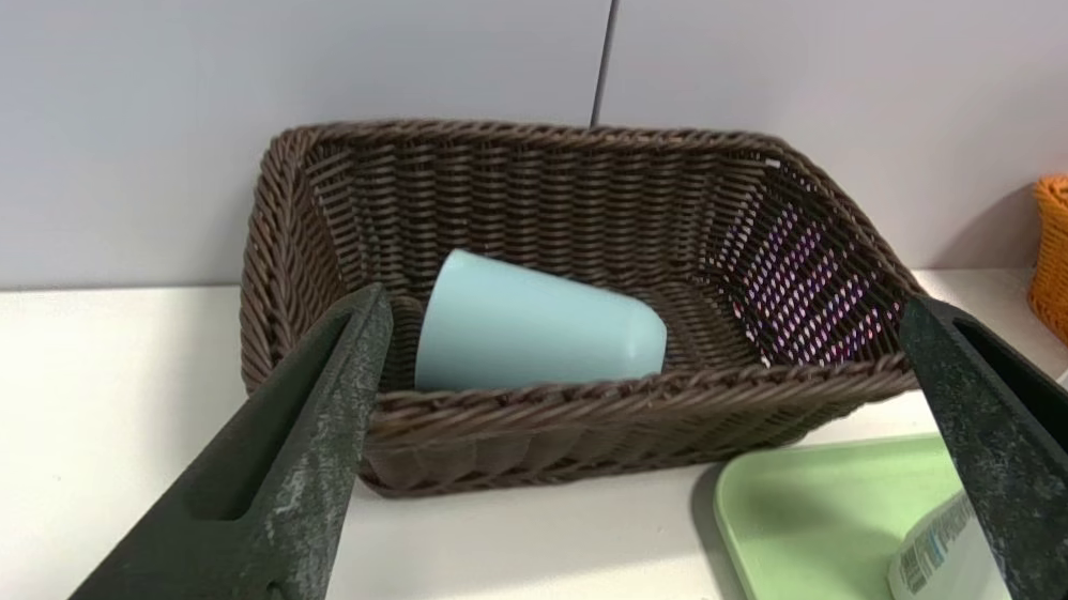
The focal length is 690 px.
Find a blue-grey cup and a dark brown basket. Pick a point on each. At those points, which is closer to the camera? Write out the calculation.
Blue-grey cup: pixel (536, 323), depth ≈ 29.7 cm
Dark brown basket: pixel (570, 155), depth ≈ 38.1 cm
Depths: 29.7 < 38.1
Closer to the camera: blue-grey cup
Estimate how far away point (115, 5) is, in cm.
29.5
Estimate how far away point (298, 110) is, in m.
0.344
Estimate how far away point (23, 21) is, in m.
0.292
